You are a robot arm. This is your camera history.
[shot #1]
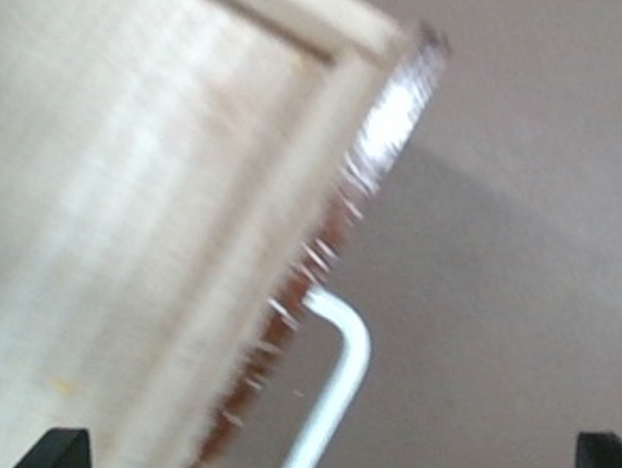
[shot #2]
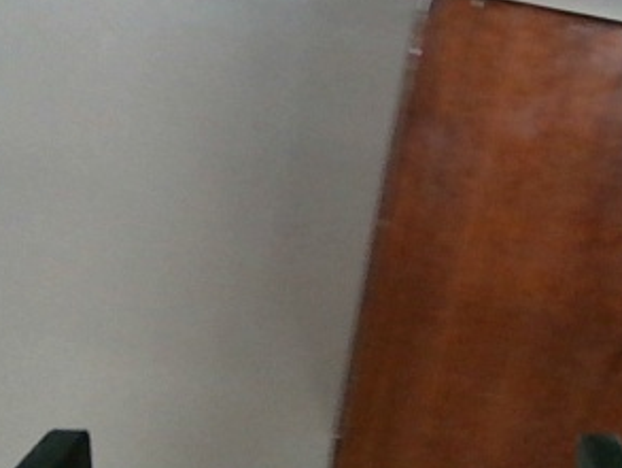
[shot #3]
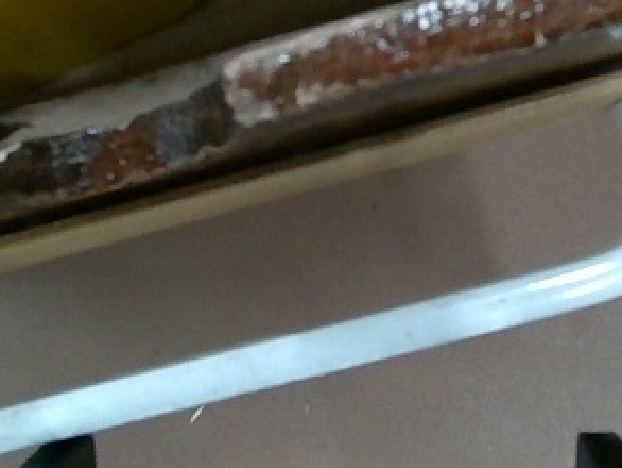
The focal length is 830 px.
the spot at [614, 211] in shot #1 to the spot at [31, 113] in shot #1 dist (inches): 11.2
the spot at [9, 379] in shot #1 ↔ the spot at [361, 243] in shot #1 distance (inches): 7.1
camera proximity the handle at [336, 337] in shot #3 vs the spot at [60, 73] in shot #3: handle at [336, 337] in shot #3
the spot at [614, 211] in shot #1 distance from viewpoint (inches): 16.3
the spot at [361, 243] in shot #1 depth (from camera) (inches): 16.1
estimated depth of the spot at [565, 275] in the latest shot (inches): 5.4
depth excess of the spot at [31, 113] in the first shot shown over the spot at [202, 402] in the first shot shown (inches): 1.5
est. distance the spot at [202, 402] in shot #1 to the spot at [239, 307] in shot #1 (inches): 1.1
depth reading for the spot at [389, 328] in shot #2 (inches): 16.1
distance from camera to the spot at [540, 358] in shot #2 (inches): 15.9
